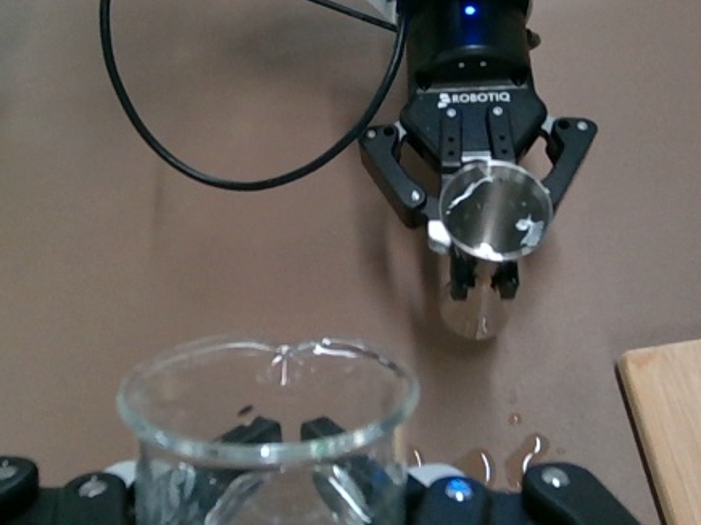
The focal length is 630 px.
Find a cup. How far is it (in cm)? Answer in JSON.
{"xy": [273, 474], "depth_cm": 9.3}
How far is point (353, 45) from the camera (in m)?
0.54
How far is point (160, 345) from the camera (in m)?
0.45
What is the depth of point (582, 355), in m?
0.38
